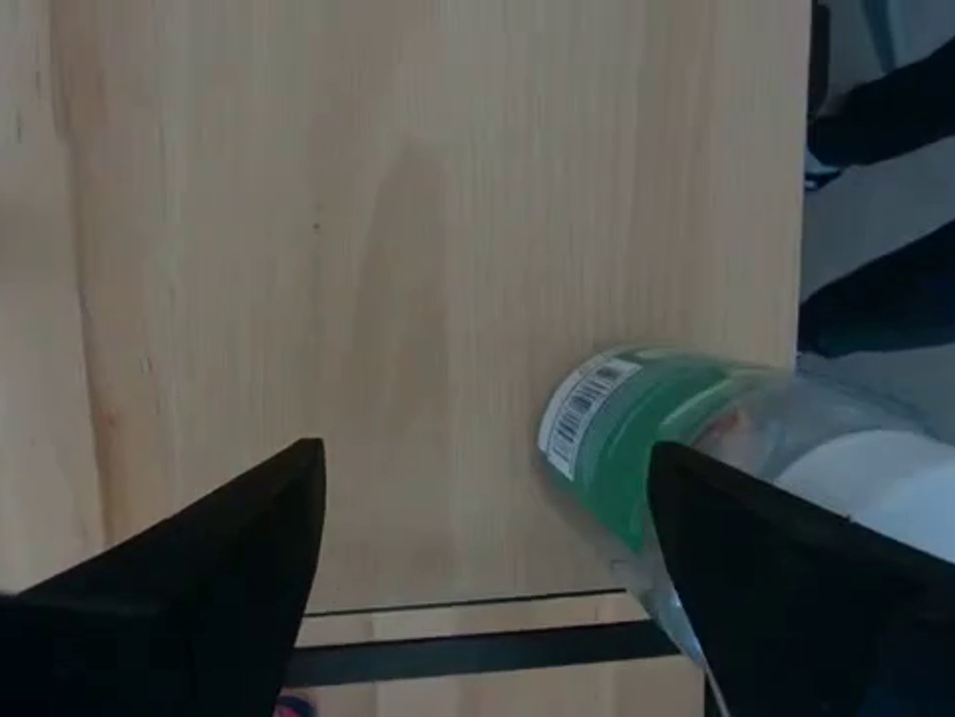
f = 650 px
> What is the distance that the fingertips are from the white cap at (950, 500)? Tell me briefly.
It's 0.070 m.
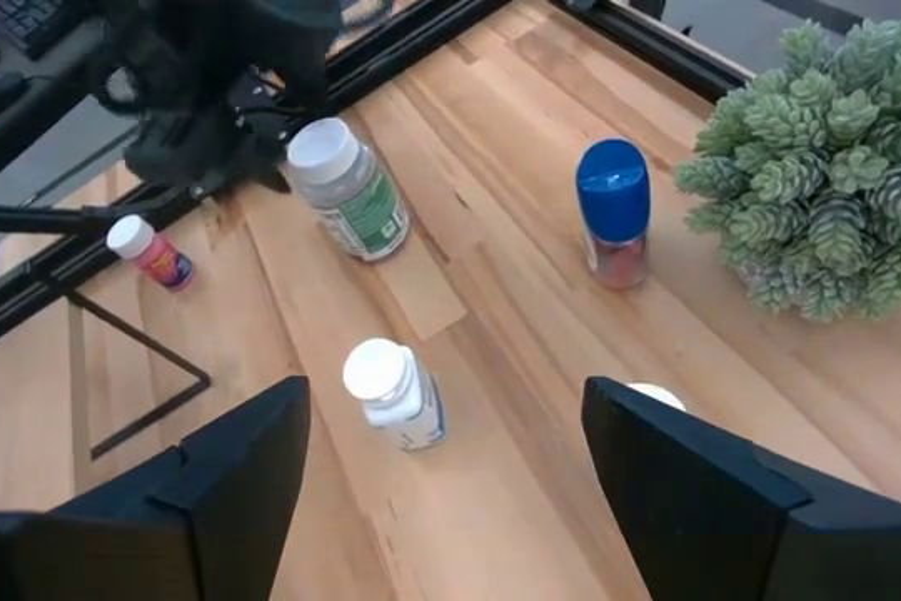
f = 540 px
> What is the distance that the fingertips are from the blue-capped bottle? Tell me briefly.
It's 0.250 m.
